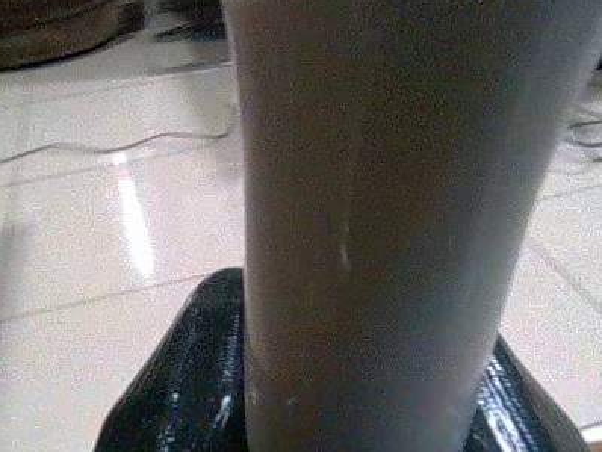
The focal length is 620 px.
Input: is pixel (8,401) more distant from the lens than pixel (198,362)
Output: yes
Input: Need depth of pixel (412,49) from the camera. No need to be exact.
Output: The depth is 0.05 m.
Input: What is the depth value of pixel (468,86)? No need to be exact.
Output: Estimated at 0.05 m.
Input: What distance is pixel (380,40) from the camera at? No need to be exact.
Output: Approximately 0.05 m.
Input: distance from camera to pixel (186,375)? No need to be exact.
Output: Roughly 0.06 m.
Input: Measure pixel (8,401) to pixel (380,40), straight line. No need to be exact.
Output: Straight line: 1.06 m.
